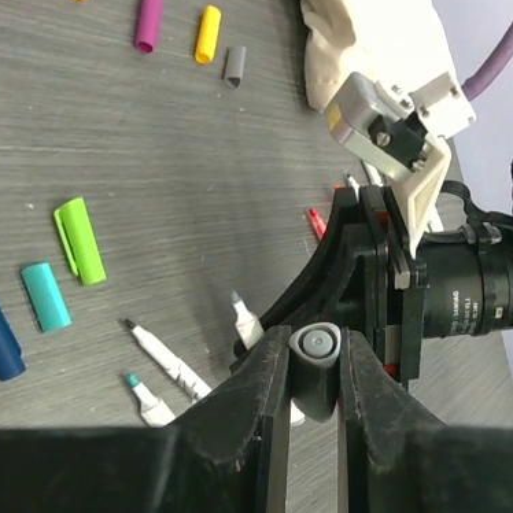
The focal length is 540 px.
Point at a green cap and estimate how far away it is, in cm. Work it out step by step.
Pixel: (72, 218)
Edges: (67, 202), (91, 283)
Apparent size = √((91 − 67)² + (283 − 202)²) = 84 px
Real size ≈ 4.0 cm
Depth = focal length × real size / apparent size = 540 × 4.0 / 84 = 25.7 cm
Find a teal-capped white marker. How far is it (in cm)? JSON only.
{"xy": [157, 413], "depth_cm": 27.2}
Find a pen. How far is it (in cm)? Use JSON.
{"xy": [174, 366], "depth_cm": 28.7}
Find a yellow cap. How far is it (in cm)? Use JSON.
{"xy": [209, 37], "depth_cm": 35.7}
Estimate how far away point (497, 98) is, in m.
0.730
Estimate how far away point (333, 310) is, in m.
0.260
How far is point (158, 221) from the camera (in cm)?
30.5
